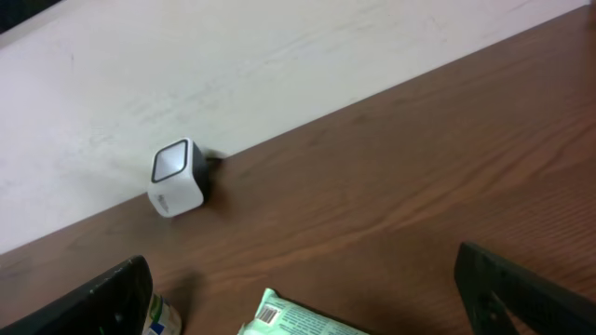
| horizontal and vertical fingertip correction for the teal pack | Left 11 millimetres and down 148 millimetres. |
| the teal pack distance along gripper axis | 102 millimetres. |
